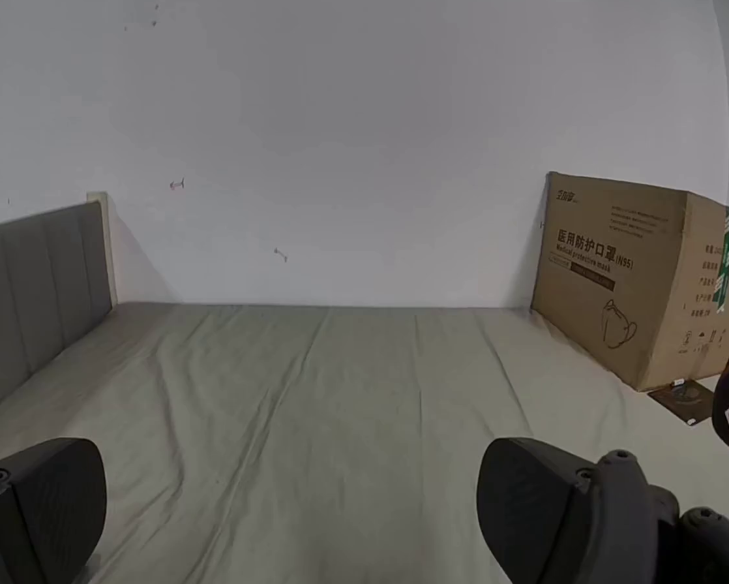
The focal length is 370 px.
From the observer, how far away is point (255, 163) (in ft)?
3.396

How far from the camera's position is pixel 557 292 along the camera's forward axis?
1.184 meters

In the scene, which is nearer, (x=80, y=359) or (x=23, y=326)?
(x=23, y=326)

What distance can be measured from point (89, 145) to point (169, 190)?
0.335 meters

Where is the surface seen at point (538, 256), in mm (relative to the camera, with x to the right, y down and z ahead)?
(652, -122, 1297)

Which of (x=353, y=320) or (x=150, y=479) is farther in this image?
(x=353, y=320)

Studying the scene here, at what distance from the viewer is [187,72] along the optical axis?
0.903 meters

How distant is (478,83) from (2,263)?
139.8 centimetres

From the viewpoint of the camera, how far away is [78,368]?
2.175ft

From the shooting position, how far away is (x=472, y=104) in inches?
42.59

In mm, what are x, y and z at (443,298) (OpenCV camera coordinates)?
(276, 24, 1279)

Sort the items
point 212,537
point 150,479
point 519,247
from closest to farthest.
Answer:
point 212,537 < point 150,479 < point 519,247

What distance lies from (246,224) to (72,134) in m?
0.689

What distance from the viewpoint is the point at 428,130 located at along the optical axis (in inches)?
42.87

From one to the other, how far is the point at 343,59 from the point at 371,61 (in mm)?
88

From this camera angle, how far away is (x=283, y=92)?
980 mm

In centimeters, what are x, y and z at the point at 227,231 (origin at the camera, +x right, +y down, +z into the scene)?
(-42.0, -18.9, 108.5)

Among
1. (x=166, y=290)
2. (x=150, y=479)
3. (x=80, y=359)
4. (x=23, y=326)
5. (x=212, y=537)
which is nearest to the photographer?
(x=212, y=537)

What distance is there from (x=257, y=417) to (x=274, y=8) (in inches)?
44.08

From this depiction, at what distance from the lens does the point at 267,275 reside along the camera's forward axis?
1.152 meters

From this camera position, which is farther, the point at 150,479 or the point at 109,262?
the point at 109,262

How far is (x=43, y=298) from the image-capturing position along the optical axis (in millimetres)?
651

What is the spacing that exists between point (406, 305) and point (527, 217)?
1.758ft
